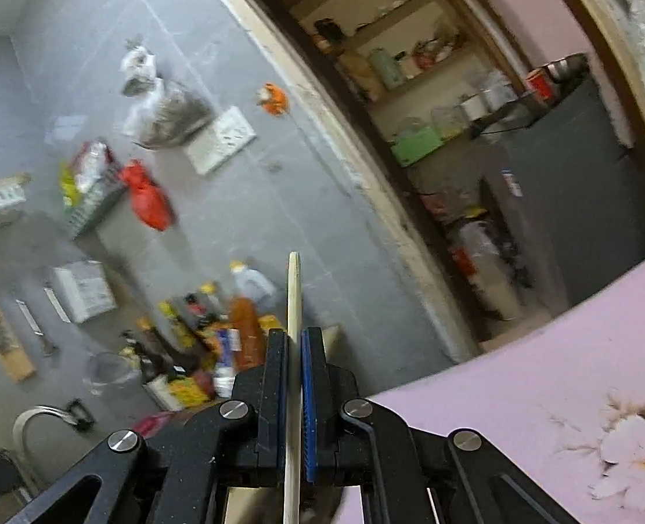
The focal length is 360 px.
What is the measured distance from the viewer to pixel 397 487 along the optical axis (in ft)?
0.18

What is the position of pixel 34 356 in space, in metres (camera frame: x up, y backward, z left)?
(-0.239, -0.627, 0.680)

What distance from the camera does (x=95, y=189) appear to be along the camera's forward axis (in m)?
0.75

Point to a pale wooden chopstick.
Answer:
(291, 437)

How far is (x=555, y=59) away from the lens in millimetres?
1062

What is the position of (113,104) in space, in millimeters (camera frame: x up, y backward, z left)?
(430, -783, 563)

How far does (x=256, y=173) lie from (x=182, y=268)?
0.34m

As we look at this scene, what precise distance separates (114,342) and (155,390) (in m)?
0.19

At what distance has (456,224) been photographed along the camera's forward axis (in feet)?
5.83

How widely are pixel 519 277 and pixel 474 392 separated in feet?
4.79

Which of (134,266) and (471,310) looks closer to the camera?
(134,266)

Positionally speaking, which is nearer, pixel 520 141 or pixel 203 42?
pixel 203 42

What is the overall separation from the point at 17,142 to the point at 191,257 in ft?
2.37

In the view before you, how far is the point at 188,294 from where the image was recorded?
2.867ft

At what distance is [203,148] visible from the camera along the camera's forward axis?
757 millimetres

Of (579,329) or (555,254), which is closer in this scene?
(579,329)

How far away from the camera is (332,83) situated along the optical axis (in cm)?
141.3

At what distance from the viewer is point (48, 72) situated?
806 mm
